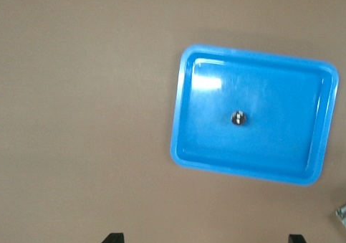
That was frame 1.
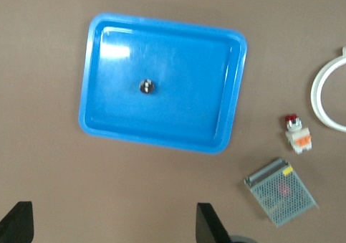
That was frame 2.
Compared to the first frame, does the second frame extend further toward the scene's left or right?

right

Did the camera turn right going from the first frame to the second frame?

yes

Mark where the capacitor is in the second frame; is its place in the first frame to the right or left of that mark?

right

